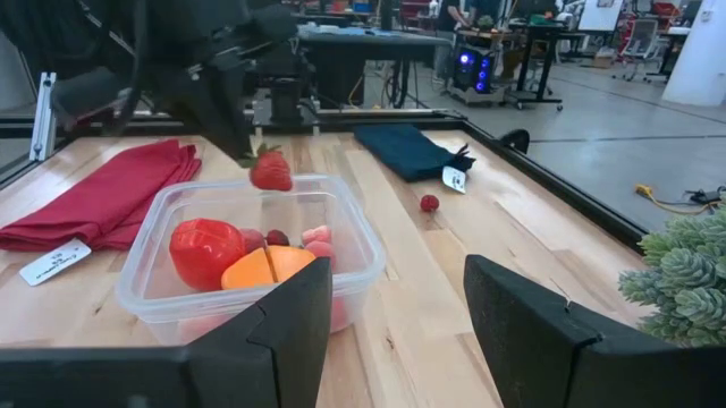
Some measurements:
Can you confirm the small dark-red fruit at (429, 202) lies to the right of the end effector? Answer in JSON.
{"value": true}
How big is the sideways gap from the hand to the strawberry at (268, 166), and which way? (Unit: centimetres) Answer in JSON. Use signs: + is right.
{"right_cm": -8.8}
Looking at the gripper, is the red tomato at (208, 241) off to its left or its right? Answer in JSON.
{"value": "left"}
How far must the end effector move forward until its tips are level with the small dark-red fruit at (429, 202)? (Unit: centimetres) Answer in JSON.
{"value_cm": 33.2}
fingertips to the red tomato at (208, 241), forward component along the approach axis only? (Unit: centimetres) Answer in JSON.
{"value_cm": 16.6}
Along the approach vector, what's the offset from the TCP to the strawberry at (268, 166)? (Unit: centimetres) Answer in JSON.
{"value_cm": 19.0}
